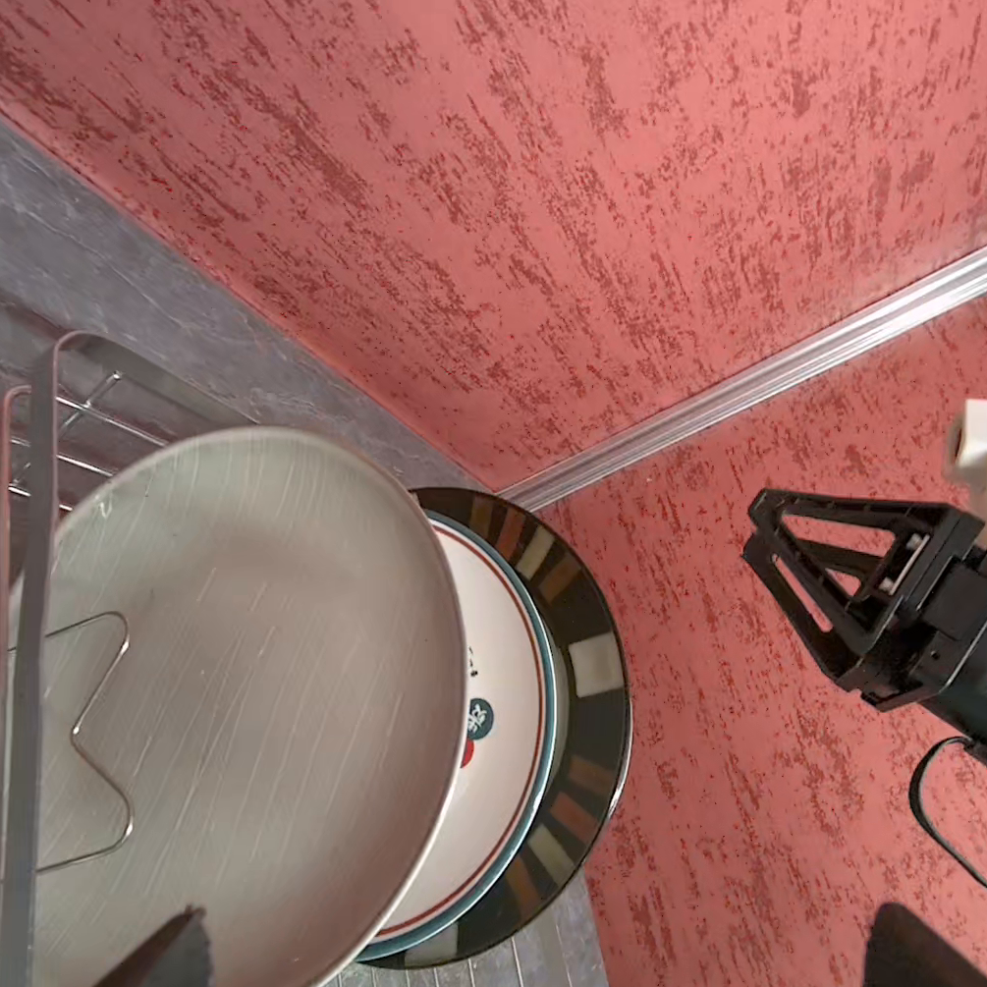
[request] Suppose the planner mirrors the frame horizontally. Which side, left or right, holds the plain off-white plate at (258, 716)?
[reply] right
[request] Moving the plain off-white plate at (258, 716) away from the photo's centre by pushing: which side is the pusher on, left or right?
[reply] right
